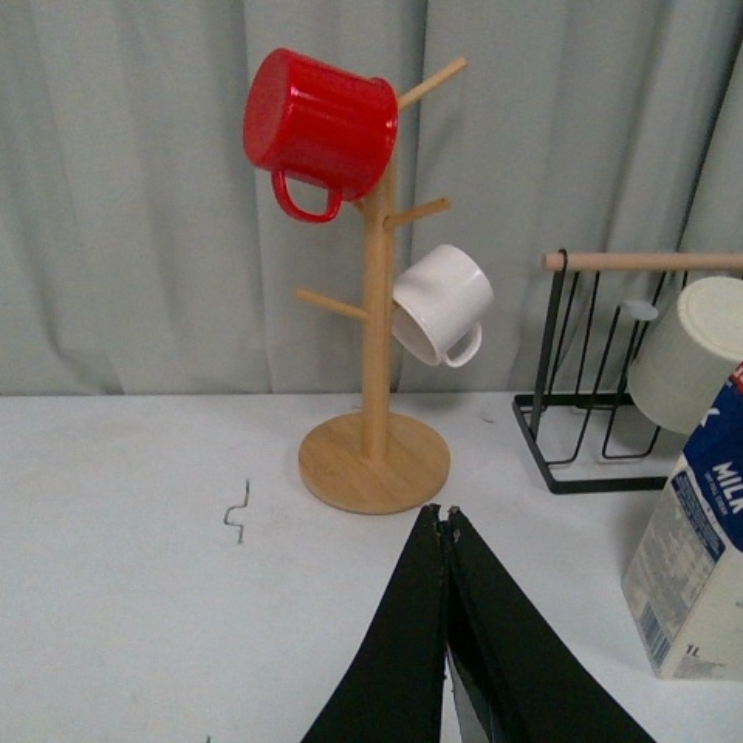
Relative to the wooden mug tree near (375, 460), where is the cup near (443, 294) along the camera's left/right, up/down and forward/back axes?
4.9 cm right, then 12.8 cm up, then 5.9 cm back.
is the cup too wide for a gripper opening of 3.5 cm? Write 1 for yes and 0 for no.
1
